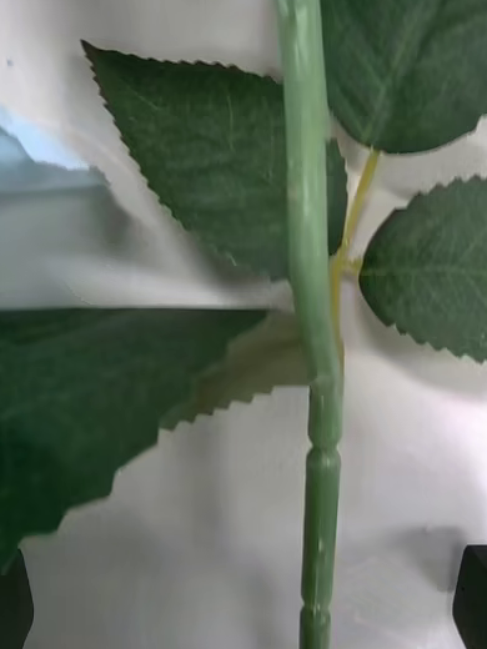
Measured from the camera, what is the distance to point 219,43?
0.286ft

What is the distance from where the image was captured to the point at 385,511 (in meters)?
0.100

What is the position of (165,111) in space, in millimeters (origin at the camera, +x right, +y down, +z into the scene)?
(-13, -37, 83)

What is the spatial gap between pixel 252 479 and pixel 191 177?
0.059 metres

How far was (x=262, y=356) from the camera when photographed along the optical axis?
9.2cm

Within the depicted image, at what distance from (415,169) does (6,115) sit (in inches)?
2.98

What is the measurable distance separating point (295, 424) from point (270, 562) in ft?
0.097

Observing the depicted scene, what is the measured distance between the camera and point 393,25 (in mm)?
81

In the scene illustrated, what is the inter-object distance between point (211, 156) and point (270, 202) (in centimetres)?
1.3

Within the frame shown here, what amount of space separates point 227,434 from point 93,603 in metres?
0.046

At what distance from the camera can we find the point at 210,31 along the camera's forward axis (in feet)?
0.285

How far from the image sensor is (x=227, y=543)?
0.100 m

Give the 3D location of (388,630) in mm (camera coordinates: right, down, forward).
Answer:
(31, 64, 104)

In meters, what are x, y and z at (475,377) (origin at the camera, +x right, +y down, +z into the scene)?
(0.045, 0.010, 0.097)

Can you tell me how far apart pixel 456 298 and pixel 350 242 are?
0.070ft

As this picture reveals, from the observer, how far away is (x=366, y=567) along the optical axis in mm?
102

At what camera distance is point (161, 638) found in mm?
102

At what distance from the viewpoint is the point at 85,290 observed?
0.092m
